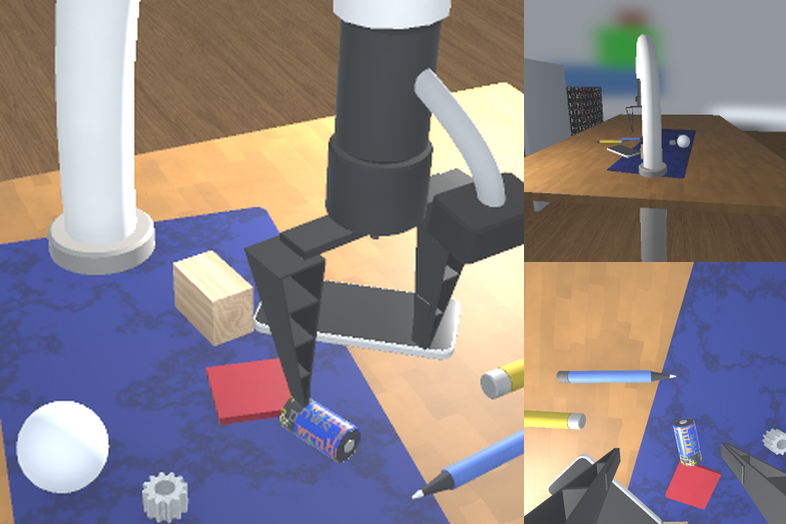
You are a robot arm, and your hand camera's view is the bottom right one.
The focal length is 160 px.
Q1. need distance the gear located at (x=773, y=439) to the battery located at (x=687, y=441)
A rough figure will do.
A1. 108 millimetres

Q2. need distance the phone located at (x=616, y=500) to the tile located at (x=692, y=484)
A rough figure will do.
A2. 104 millimetres

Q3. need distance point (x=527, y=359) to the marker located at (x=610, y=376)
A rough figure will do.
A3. 104 millimetres

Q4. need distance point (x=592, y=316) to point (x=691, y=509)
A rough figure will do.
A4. 285 millimetres

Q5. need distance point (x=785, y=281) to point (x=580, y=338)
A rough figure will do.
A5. 242 millimetres

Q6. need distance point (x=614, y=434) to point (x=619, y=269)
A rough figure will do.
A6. 193 millimetres

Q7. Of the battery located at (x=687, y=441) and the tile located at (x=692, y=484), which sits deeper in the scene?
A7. the tile

